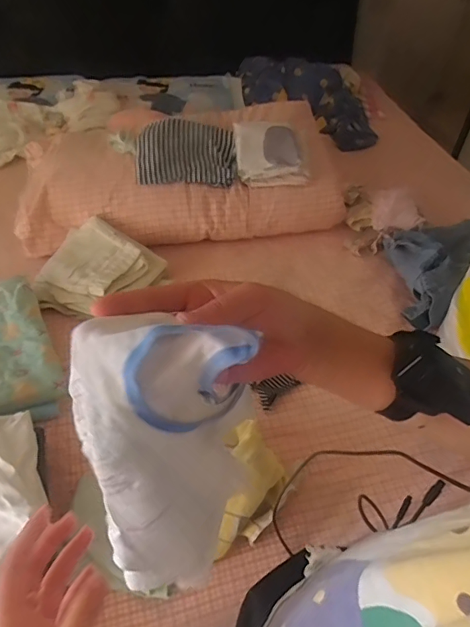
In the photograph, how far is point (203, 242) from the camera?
128.2 cm

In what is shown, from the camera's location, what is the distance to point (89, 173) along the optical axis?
48.45 inches

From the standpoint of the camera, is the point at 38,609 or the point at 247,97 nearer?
the point at 38,609

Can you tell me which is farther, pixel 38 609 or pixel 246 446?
pixel 246 446

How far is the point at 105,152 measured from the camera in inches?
49.91

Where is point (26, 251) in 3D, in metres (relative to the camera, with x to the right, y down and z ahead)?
(-0.527, -0.157, 1.197)

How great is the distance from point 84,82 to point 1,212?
55.4 centimetres

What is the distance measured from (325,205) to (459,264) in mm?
378

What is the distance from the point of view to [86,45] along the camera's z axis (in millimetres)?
1904

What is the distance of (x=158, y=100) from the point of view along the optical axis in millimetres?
1759

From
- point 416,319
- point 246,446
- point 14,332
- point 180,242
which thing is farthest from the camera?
point 180,242

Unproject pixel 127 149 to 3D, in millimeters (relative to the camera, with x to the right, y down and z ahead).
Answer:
(-280, -430, 1241)

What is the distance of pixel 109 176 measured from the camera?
1.22 metres

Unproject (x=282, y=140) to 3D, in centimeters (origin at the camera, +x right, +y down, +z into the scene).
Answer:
(12.6, -46.0, 126.3)

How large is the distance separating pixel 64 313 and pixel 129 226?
279 mm

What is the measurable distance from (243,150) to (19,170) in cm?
76.2

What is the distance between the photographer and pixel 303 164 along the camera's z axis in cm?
125.4

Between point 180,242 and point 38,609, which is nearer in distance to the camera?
point 38,609

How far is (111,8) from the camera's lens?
1.82 metres

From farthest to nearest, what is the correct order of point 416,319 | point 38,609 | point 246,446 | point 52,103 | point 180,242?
1. point 52,103
2. point 180,242
3. point 416,319
4. point 246,446
5. point 38,609

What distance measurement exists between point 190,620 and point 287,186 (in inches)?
39.08

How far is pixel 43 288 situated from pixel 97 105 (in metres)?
0.79

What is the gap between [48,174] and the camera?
3.946 ft
